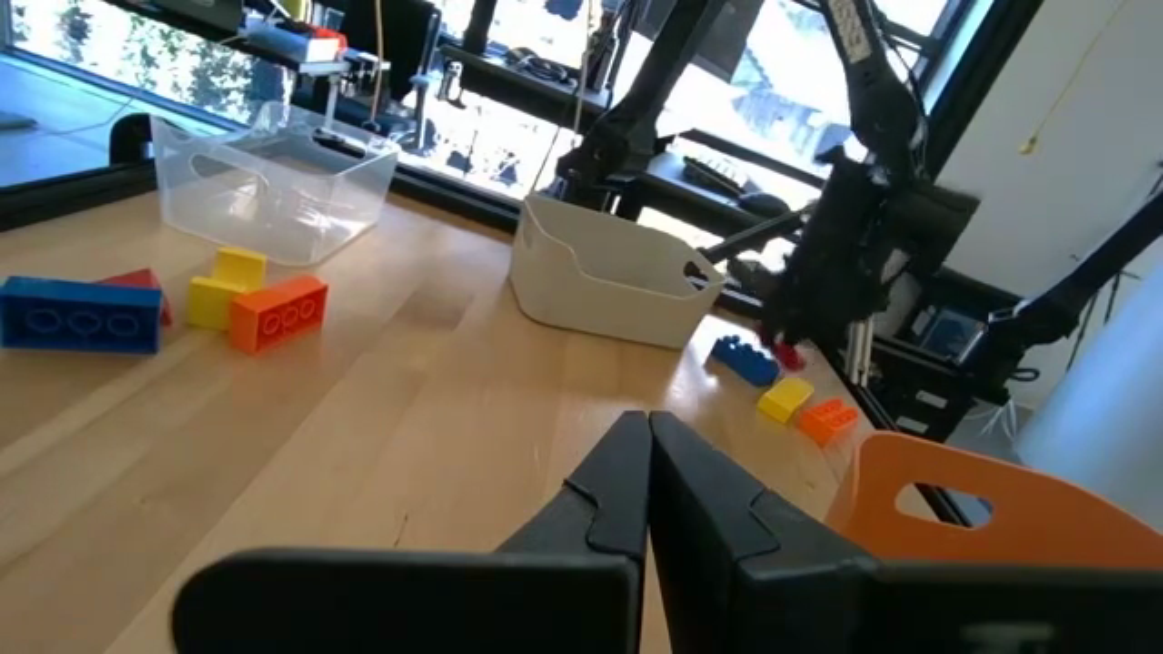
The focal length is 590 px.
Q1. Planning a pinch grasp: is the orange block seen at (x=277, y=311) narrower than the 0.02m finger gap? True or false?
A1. false

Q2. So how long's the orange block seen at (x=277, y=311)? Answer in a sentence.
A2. It comes to about 0.07m.

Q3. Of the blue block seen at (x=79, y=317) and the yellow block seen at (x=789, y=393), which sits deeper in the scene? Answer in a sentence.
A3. That's the yellow block.

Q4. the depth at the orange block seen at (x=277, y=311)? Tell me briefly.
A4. Approximately 0.38m.

